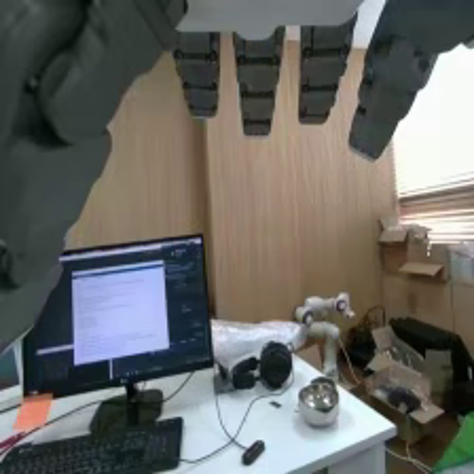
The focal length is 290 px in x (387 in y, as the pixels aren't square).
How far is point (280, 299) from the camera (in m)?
2.660
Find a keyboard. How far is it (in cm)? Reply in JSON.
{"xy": [157, 447], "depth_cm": 70.6}
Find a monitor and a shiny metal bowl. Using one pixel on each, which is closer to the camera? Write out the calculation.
Monitor: pixel (130, 314), depth ~ 88.2 cm
Shiny metal bowl: pixel (318, 400), depth ~ 76.6 cm
Depths: 76.6 < 88.2
Answer: shiny metal bowl
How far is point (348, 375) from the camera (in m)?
2.737
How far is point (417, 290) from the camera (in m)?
2.864
